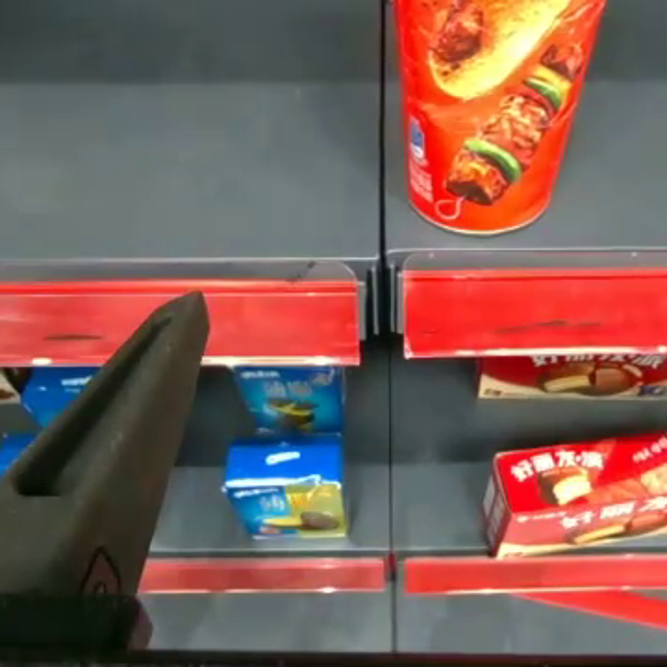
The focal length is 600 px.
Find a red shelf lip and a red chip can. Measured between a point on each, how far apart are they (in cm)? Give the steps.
Red shelf lip: pixel (608, 310), depth ≈ 25.6 cm
Red chip can: pixel (488, 102), depth ≈ 21.7 cm
Offset in the image plane ≈ 9.3 cm
Depth offset = 25.6 - 21.7 = 3.9 cm
Straight-line distance = √(offset in the image plane² + depth offset²) = √(9.3² + 3.9²) = 10.1 cm
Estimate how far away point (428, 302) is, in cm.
25.5
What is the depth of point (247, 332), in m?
0.262
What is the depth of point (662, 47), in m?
0.345
